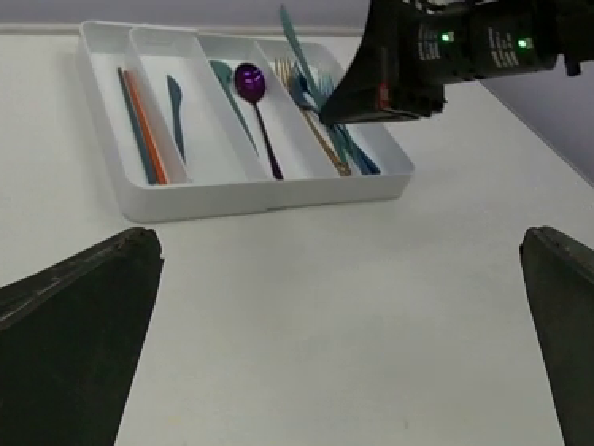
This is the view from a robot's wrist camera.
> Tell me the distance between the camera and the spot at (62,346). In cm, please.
Approximately 11.4 cm
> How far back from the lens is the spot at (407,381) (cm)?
Approximately 52.5 cm
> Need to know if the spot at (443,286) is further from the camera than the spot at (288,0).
No
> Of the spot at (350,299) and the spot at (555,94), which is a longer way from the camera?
The spot at (555,94)
